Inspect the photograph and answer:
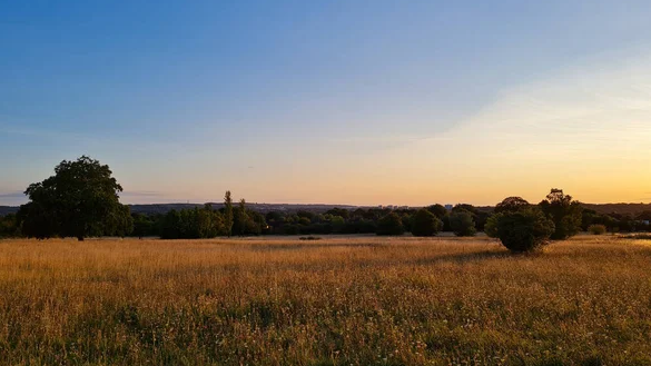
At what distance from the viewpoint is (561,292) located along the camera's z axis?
10.4 meters

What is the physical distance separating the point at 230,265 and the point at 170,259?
11.2 feet

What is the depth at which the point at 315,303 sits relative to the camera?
30.6ft

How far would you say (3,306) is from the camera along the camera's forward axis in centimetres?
899

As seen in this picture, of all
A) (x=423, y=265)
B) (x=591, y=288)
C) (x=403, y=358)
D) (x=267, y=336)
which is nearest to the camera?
(x=403, y=358)

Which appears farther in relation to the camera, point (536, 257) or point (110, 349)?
point (536, 257)

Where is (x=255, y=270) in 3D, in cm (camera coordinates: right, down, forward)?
(-248, 312, 1502)

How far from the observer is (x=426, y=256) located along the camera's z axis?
21.3 metres

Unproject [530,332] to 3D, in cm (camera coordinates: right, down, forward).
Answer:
(343, 250, 713)

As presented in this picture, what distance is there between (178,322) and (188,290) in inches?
129

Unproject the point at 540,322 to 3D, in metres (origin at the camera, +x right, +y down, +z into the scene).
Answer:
(4.01, 2.60, 7.96)

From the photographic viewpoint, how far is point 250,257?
20088 millimetres

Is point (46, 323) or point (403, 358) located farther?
point (46, 323)

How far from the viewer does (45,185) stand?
34.7m

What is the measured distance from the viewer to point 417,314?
8.48m

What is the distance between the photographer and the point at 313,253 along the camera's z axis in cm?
2222

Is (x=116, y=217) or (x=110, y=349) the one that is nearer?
(x=110, y=349)

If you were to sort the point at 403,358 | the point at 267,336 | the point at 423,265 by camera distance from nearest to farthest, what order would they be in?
the point at 403,358, the point at 267,336, the point at 423,265

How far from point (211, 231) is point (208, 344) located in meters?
68.3

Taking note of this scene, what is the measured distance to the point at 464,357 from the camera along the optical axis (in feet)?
20.6

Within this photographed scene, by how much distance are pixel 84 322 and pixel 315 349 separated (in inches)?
180

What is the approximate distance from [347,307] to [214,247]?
859 inches

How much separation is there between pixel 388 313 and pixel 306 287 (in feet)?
10.4
